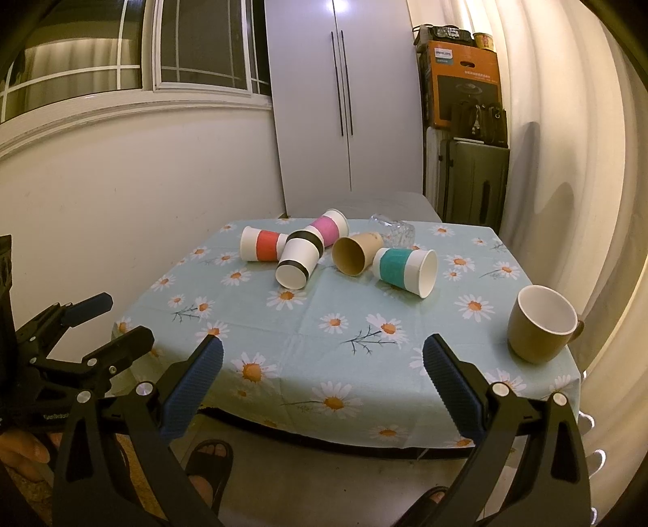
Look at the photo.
The teal-banded cup has a depth from the camera of thirty-four centimetres.
In reality, the teal-banded cup is six centimetres wide.
